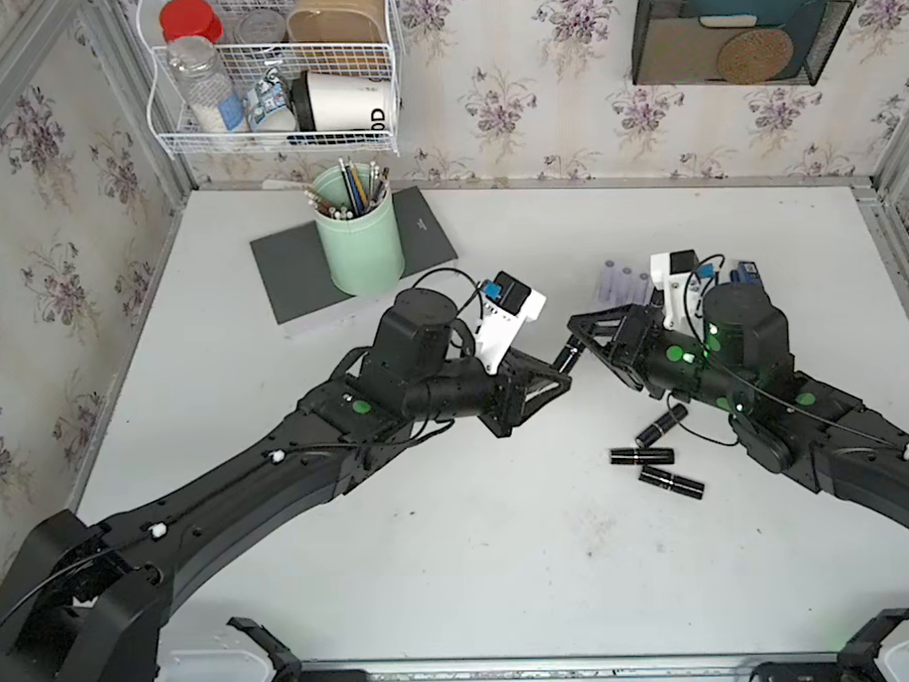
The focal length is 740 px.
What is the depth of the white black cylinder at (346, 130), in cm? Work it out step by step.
Real span: about 11.9 cm
Endpoints: (299, 132), (392, 129)
Span in pixels = sqrt((392 - 299)^2 + (132 - 129)^2) = 93 px
Distance = focal length * real span / span in pixels = 740 * 11.9 / 93 = 94.7 cm
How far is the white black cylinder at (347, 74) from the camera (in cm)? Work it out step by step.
Real span: about 11.7 cm
Endpoints: (302, 68), (392, 80)
Span in pixels = sqrt((392 - 302)^2 + (80 - 68)^2) = 91 px
Distance = focal length * real span / span in pixels = 740 * 11.7 / 91 = 95.1 cm
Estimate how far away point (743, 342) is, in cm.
61.6
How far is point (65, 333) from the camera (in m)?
0.957
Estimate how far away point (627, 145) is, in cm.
122.3
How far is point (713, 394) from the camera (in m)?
0.672
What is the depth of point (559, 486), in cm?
90.4
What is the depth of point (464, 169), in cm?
125.4
